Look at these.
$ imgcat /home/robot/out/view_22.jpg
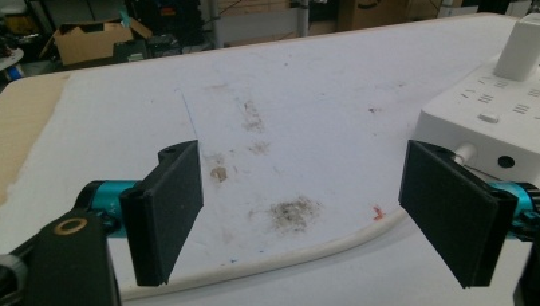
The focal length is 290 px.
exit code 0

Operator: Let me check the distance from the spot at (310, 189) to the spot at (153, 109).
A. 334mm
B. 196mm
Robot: B
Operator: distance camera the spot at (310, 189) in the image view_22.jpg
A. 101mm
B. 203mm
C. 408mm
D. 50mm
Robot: B
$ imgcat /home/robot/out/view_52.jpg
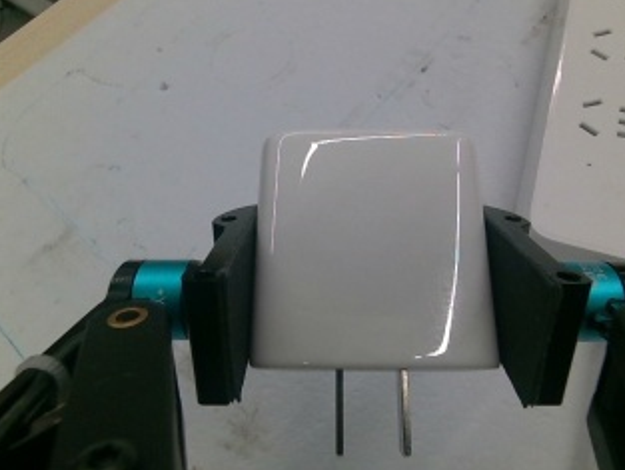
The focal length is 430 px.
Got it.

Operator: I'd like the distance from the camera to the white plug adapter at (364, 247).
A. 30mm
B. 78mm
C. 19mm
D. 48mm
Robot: B
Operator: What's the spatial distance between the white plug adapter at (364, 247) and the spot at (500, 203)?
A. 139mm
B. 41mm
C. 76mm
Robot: A
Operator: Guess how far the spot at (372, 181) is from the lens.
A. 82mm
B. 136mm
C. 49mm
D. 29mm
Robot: A
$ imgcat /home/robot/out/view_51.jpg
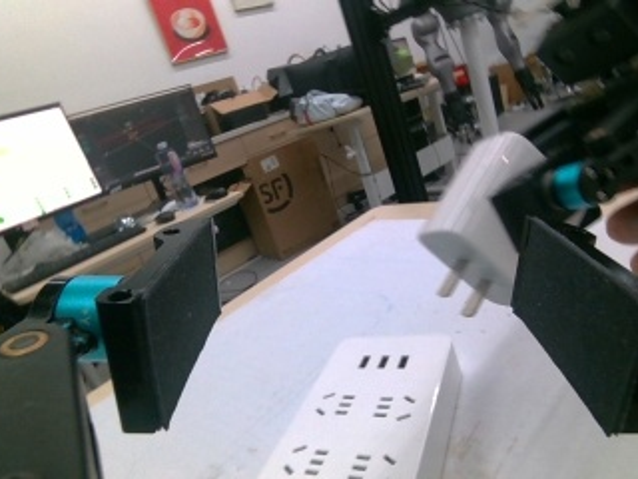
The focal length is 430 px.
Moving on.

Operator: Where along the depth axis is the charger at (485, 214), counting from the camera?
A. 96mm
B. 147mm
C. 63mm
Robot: B
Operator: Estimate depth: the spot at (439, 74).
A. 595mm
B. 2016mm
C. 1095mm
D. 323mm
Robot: B
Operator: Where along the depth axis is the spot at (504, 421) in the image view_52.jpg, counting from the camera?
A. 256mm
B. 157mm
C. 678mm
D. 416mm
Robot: B
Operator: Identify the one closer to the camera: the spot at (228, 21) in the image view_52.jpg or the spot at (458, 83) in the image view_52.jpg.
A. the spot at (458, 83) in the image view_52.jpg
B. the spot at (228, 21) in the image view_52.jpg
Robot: A
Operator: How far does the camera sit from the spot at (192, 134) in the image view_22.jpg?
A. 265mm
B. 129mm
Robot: A
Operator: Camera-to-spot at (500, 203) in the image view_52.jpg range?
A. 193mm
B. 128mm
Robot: A
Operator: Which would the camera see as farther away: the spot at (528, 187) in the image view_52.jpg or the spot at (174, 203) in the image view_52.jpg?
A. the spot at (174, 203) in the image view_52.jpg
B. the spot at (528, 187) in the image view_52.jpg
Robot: A
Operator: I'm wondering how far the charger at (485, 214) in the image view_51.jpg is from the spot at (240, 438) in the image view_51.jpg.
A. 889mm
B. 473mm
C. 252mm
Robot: C
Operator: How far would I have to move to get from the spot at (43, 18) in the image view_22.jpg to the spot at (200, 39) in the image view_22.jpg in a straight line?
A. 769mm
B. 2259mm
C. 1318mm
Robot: C
